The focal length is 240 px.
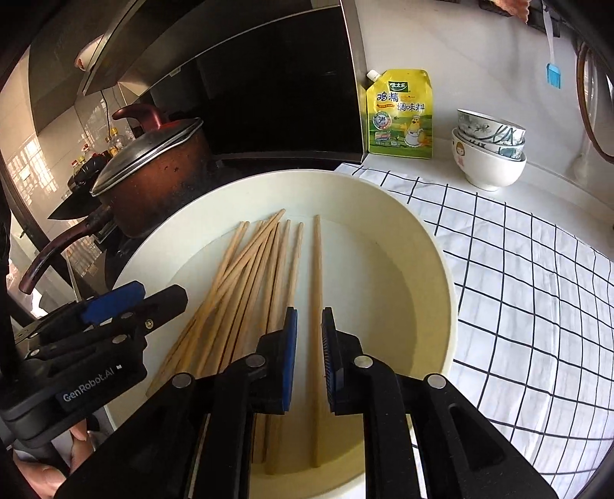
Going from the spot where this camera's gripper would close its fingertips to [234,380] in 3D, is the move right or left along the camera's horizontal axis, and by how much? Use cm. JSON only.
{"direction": "left", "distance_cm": 2.5}

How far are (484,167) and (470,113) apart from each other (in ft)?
0.36

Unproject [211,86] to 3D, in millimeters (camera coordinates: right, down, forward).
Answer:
(-223, -403, 398)

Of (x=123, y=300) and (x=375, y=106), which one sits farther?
(x=375, y=106)

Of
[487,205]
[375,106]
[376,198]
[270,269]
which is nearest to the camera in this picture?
[376,198]

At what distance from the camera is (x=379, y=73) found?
31.9cm

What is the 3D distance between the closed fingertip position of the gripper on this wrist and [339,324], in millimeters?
57

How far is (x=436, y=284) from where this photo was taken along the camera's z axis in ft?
0.44

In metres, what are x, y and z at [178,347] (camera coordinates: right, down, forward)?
(-0.117, 0.077, 0.180)

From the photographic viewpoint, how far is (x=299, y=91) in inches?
13.65

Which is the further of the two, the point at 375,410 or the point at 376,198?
the point at 376,198

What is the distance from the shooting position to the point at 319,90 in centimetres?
33.0

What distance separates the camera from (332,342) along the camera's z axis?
8.9 cm

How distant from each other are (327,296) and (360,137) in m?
0.32

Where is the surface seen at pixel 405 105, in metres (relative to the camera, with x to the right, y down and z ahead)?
(0.177, -0.287, 0.337)

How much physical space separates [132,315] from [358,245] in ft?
0.65

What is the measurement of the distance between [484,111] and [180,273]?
0.55 m

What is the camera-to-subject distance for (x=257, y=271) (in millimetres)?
227

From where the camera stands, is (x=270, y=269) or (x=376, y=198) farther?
(x=270, y=269)

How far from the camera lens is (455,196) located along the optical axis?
0.27 metres

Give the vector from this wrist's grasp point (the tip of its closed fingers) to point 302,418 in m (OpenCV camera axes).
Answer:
(-0.005, 0.071, 0.007)

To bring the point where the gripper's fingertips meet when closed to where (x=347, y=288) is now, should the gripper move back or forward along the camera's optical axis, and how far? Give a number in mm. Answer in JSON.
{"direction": "forward", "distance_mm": 71}

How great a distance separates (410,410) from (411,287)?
0.435ft

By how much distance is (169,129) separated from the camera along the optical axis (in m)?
0.23

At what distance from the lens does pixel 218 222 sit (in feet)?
0.89

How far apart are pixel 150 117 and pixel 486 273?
1.644ft

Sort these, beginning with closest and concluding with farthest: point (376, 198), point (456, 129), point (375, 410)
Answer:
point (375, 410) < point (376, 198) < point (456, 129)
